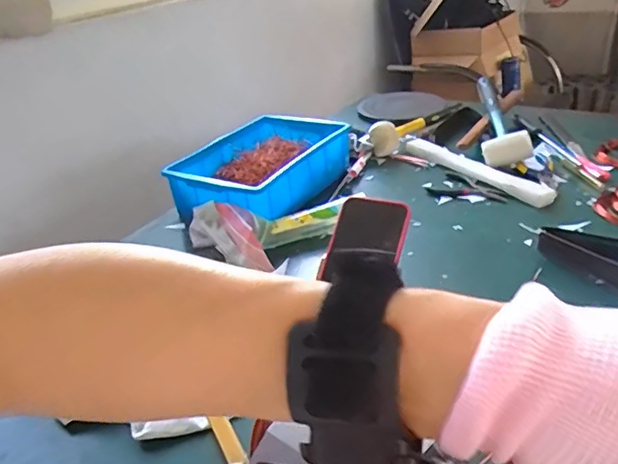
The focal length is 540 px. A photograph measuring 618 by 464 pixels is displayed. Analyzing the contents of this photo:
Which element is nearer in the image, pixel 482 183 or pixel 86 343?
pixel 86 343

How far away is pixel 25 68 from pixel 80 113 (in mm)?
186

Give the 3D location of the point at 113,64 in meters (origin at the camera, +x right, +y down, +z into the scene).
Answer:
(-0.372, -0.319, 1.015)

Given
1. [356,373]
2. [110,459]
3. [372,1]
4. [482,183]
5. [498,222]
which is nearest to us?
[356,373]

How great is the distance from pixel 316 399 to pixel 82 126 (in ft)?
3.470

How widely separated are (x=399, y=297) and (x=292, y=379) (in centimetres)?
4.3

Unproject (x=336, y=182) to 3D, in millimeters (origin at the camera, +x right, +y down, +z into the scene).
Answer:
(48, -86, 931)

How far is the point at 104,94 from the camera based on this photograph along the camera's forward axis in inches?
41.25

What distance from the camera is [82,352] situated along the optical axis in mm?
200

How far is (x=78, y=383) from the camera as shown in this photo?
208 mm

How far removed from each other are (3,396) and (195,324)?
8.2cm

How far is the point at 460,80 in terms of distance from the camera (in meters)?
1.735

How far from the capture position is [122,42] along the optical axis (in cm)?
99.4

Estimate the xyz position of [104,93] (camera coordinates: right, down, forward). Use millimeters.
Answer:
(-400, -270, 1047)

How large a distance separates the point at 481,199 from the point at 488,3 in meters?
1.266

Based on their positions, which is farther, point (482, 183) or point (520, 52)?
point (520, 52)

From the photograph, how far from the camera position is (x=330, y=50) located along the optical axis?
1778 mm

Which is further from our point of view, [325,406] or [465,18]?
[465,18]

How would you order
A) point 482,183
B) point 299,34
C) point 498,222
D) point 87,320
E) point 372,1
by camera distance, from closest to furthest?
point 87,320 < point 498,222 < point 482,183 < point 299,34 < point 372,1

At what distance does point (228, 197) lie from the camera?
2.556 feet

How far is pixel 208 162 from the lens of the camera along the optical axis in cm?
92.7

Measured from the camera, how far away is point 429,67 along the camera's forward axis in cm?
180.3

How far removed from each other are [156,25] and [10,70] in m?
0.304
